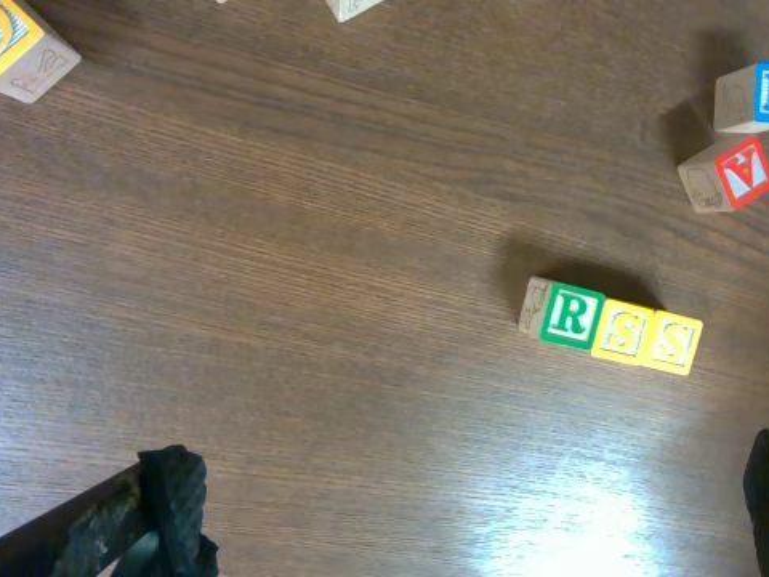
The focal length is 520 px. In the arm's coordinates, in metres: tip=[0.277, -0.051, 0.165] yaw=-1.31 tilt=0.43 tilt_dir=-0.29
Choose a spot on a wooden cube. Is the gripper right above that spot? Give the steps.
Wooden cube: pixel (726, 175)
Going straight down, the gripper lands at: (376, 323)
Offset right in the picture ≈ 0.181 m
Offset up in the picture ≈ 0.078 m
Picture right, in the arm's axes = (cos(yaw), sin(yaw)) = (cos(-1.31), sin(-1.31)) = (0.258, -0.966)
Picture up, in the arm's axes = (-sin(yaw), cos(yaw)) = (0.966, 0.258)
Move = offset right × picture right + offset up × picture up = 0.181 × (0.258, -0.966) + 0.078 × (0.966, 0.258) = (0.122, -0.155) m
Target = tip + move = (0.277, -0.051) + (0.122, -0.155) = (0.399, -0.206) m
Distance to move = √(0.122² + (-0.155)²) = 0.197 m
Lined up (within 0.02 m)? 0.197 ≥ 0.02, so no
